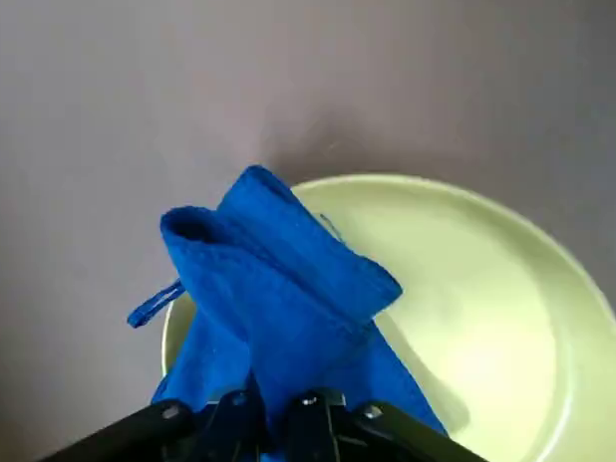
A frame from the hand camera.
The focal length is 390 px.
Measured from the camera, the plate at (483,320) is 0.16 meters away.
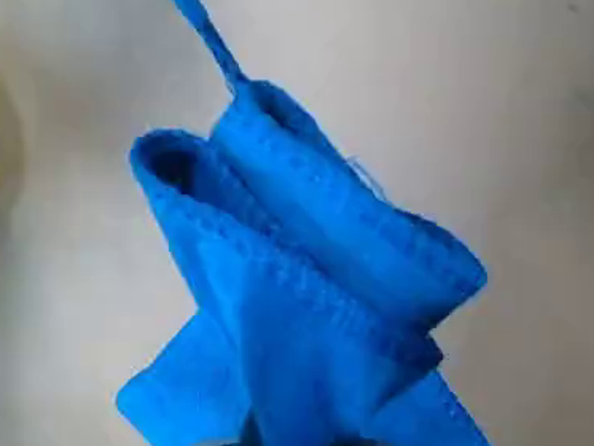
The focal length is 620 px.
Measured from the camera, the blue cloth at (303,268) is 0.12 meters away.
